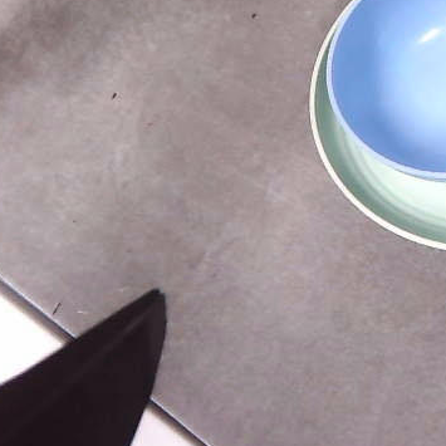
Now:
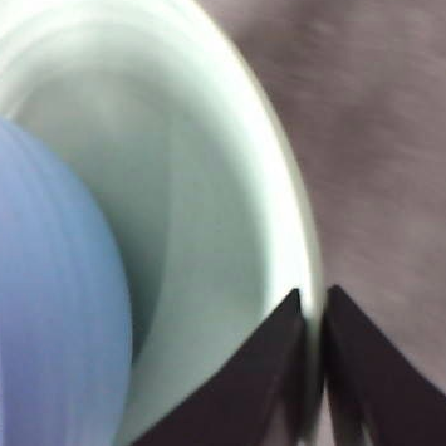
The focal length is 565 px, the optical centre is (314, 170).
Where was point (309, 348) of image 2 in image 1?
on the gripper
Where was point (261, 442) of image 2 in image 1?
on the gripper
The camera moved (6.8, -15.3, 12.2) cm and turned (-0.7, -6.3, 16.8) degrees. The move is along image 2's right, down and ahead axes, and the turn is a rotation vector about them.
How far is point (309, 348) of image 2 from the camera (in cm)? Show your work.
In image 1: it moves with the camera, so can't triangulate
Estimated depth ~ 10.8 cm
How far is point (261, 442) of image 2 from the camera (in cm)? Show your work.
In image 1: it moves with the camera, so can't triangulate
Estimated depth ~ 7.3 cm
